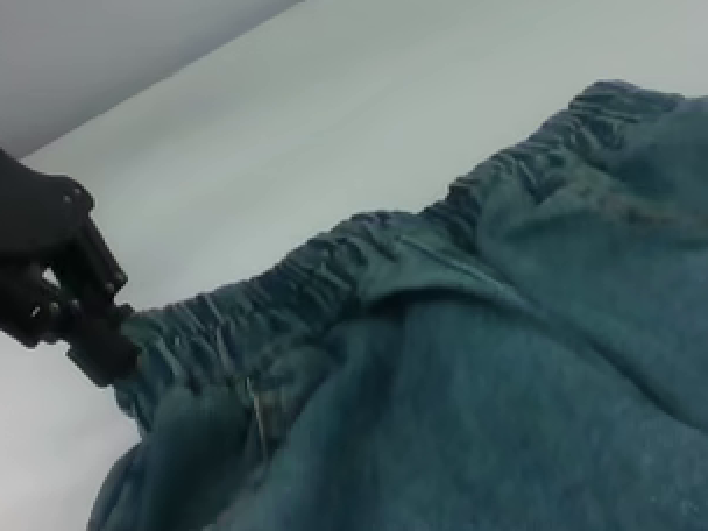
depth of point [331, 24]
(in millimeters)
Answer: About 814 millimeters.
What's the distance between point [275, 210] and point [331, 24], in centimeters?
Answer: Around 21.6 centimeters.
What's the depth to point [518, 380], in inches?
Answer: Approximately 16.8 inches.
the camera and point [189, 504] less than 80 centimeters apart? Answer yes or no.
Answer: yes
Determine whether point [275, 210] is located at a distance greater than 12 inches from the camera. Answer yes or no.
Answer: yes
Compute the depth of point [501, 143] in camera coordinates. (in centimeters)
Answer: About 59.3 centimeters from the camera.
